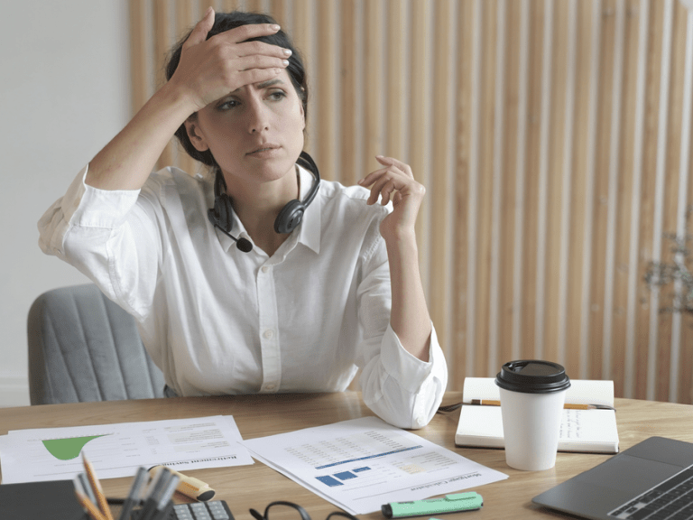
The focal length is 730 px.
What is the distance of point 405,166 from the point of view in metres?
1.48

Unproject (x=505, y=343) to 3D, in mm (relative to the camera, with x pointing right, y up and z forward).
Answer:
(710, -372, 3213)

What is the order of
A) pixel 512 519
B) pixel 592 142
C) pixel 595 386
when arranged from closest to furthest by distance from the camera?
pixel 512 519
pixel 595 386
pixel 592 142

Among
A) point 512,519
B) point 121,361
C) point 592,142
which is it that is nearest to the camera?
point 512,519

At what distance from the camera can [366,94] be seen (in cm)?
314

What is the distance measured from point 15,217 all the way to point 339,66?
160 centimetres

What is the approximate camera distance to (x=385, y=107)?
3163 millimetres

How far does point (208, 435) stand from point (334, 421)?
0.73 ft

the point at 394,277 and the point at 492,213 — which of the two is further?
the point at 492,213

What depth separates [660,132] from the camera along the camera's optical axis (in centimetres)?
306

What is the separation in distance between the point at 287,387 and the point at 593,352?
80.6 inches

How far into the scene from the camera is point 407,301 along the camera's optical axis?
1.34 m

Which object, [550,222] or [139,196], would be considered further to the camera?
[550,222]

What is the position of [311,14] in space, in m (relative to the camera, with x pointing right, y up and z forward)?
(-0.15, 1.05, 3.14)

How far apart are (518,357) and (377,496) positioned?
7.63ft

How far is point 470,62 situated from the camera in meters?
3.07

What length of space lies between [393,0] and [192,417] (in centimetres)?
228

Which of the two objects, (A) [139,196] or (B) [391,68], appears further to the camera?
(B) [391,68]

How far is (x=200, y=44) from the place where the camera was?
134cm

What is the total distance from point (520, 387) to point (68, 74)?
2.85m

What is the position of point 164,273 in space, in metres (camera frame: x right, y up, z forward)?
(-0.38, -0.03, 1.54)

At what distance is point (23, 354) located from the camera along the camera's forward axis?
3483mm

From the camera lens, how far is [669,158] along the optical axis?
10.0 feet
